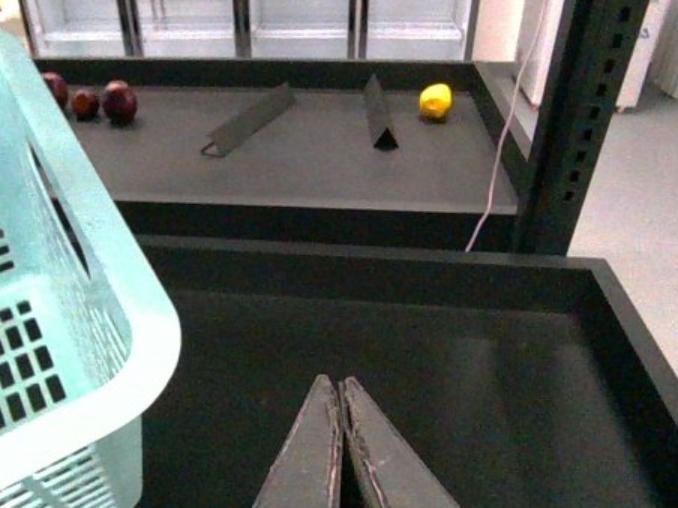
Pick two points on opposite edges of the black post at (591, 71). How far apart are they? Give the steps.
Actual size ≈ 7.5 cm
Edge pixels: (553, 59), (622, 82)
Size in pixels = √((622 − 553)² + (82 − 59)²) = 73 px
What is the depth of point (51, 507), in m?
0.259
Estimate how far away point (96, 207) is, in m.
0.262
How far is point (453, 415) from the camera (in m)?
0.625
